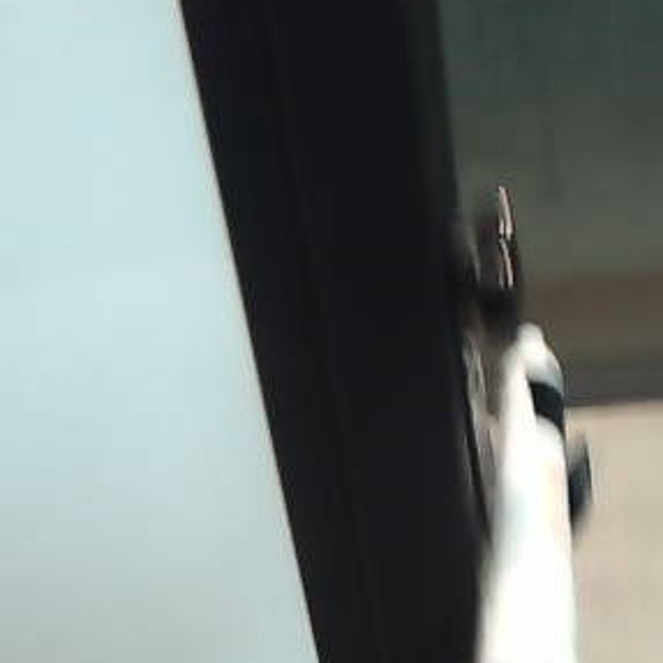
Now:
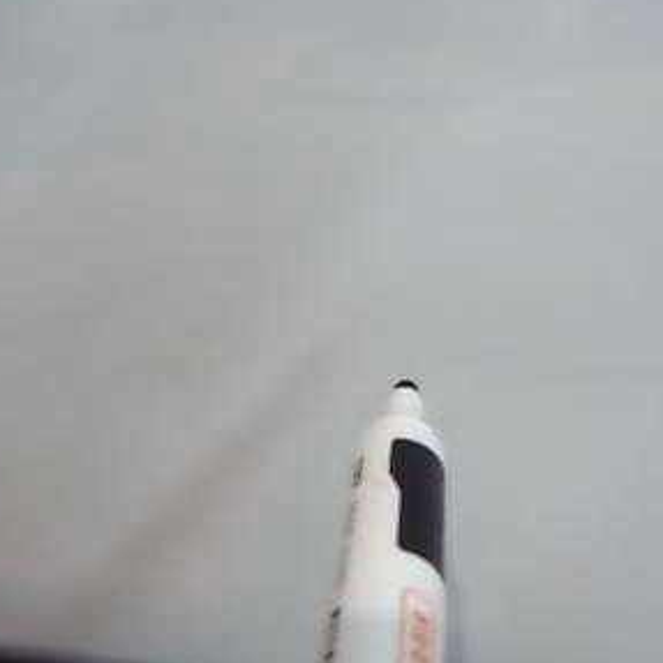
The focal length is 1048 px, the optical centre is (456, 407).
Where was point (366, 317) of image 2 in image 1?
out of view
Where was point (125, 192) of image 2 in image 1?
out of view
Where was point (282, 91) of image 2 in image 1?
out of view
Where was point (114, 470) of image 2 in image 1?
out of view
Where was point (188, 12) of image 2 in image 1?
out of view
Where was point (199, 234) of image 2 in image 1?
out of view
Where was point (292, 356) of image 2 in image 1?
out of view
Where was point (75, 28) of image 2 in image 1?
out of view
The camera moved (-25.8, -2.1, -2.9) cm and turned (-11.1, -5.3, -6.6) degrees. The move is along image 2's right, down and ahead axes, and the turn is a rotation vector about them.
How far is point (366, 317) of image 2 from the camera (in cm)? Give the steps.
Same point in image 1: out of view, so can't triangulate
Estimated depth ≈ 42.1 cm
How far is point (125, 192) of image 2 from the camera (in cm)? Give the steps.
Same point in image 1: out of view, so can't triangulate
Estimated depth ≈ 45.0 cm
